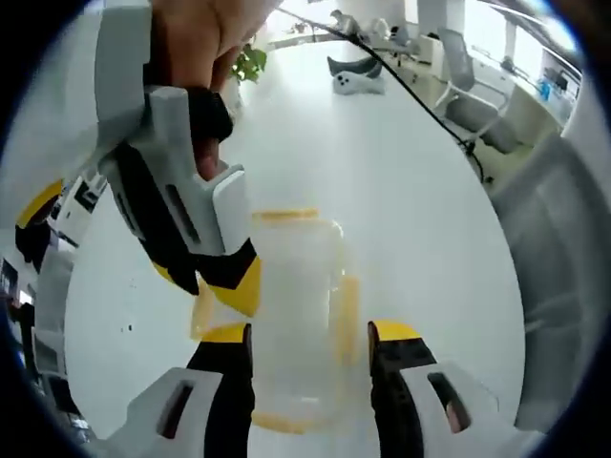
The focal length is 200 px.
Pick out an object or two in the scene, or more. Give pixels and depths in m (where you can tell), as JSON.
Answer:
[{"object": "clear container", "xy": [296, 315]}, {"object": "white table", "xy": [420, 210], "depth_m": 0.241}]

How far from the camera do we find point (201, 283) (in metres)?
0.238

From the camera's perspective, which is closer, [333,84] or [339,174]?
[339,174]

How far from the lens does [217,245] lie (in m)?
0.069

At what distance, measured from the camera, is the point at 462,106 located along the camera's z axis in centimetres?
82.5

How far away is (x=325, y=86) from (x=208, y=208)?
60.2 centimetres

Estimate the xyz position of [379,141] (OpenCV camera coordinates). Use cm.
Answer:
(12.2, -15.7, 32.0)

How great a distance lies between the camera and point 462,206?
0.231 m

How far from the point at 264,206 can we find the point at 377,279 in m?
0.181

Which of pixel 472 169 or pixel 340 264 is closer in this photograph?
pixel 340 264

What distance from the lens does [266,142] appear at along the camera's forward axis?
0.369 m

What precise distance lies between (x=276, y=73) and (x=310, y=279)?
839mm

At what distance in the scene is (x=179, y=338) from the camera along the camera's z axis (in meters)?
0.204

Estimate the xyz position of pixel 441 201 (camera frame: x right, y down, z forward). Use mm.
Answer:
(185, -40, 242)

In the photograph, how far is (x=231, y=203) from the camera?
0.068m

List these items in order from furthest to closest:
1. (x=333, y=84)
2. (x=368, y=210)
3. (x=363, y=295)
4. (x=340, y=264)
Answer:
(x=333, y=84), (x=368, y=210), (x=340, y=264), (x=363, y=295)

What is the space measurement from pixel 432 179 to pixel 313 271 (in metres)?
0.224

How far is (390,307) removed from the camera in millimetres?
191
